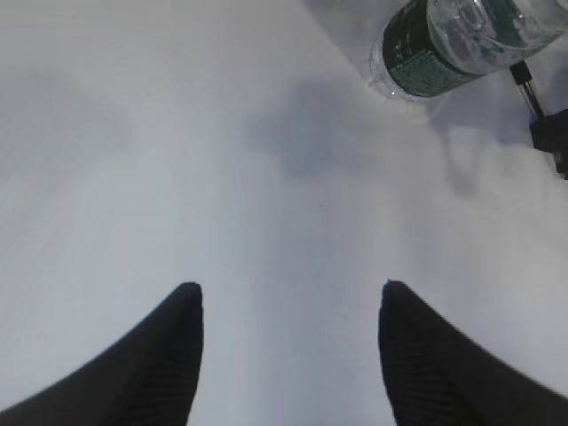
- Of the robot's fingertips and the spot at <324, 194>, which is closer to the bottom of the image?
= the robot's fingertips
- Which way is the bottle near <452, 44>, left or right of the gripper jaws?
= right
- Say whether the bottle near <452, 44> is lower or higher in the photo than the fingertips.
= higher
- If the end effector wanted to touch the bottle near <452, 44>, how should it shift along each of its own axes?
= 8.4 centimetres right, 6.9 centimetres up and 14.3 centimetres forward
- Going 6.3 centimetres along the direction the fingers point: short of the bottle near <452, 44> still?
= yes
